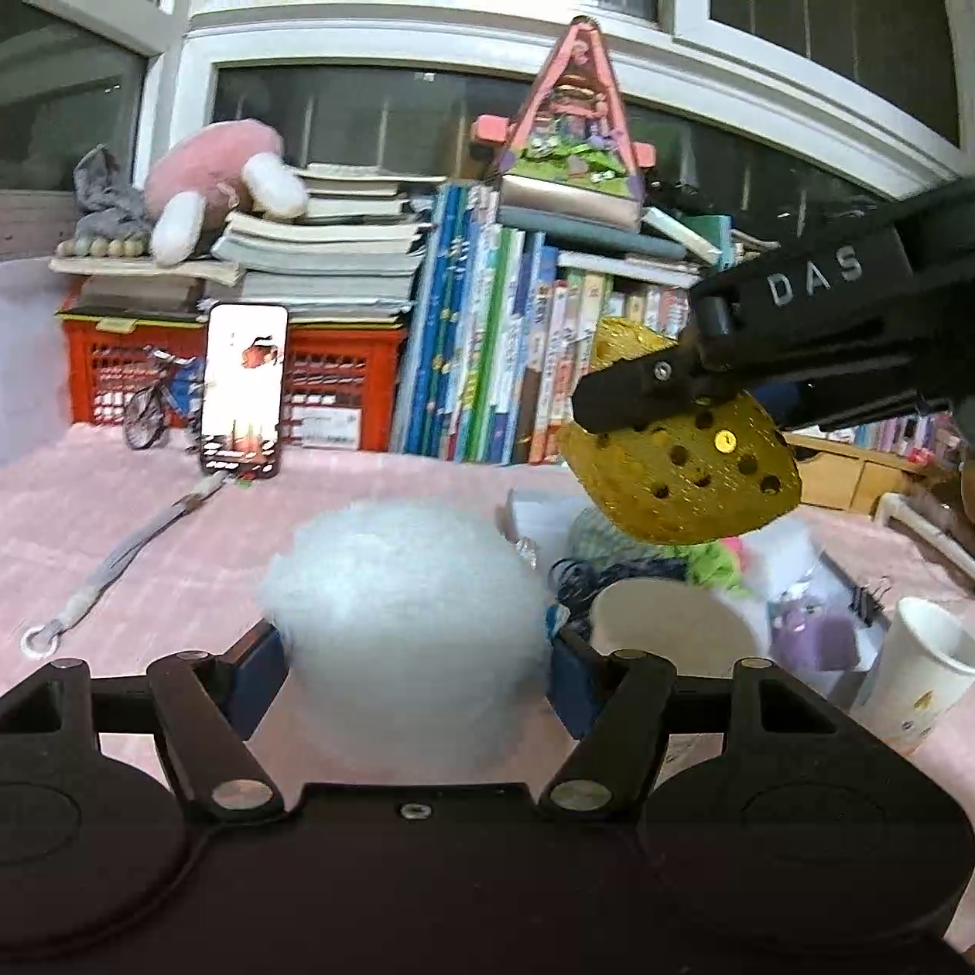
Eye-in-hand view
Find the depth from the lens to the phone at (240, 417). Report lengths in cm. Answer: 51.9 centimetres
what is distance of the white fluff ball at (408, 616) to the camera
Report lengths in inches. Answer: 5.0 inches
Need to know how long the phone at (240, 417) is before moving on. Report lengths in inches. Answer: 6.3 inches
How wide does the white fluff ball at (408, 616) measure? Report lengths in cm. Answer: 6.3 centimetres
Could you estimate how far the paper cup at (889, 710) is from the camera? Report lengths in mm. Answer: 220 millimetres
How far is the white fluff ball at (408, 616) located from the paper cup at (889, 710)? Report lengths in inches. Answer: 11.6 inches
